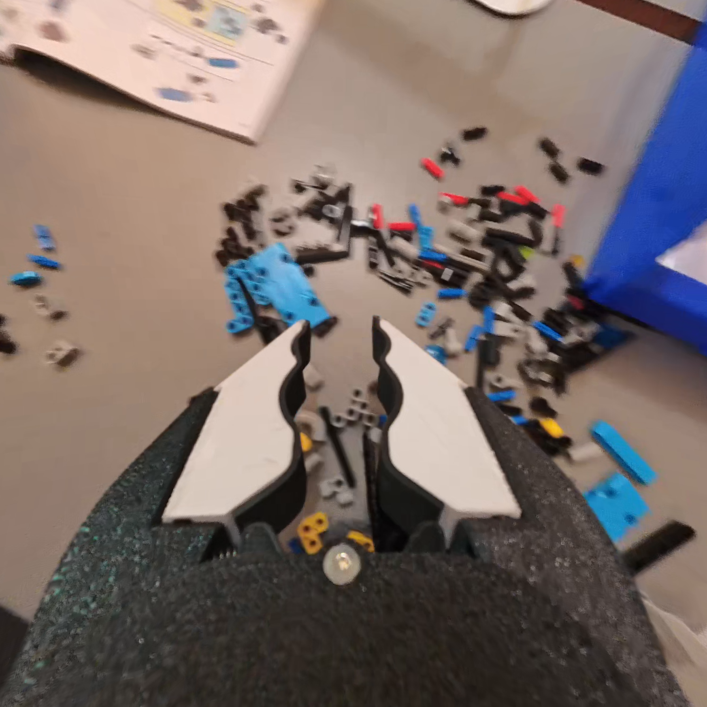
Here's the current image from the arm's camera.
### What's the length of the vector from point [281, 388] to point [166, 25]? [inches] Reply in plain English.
The actual distance between point [281, 388] and point [166, 25] is close to 11.1 inches.

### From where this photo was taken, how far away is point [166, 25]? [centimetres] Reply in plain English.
Along the camera's viewing axis, point [166, 25] is 21.8 centimetres out.

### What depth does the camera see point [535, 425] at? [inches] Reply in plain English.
The camera is separated from point [535, 425] by 7.2 inches.

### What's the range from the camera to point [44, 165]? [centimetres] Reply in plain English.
Point [44, 165] has a depth from the camera of 20.9 centimetres.

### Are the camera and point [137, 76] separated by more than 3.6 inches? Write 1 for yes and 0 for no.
1

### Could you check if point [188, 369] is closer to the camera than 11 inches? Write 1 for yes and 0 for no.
1

